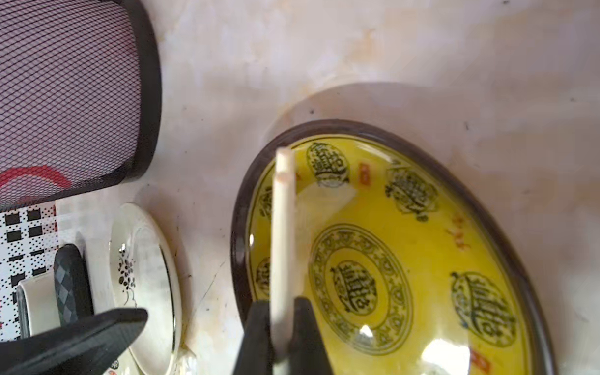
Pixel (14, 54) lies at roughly 19.6 centimeters from the camera.
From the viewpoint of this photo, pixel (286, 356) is 8.4 centimeters away.
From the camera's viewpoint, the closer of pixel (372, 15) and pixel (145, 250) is pixel (372, 15).
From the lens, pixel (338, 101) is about 15.6 centimeters away.
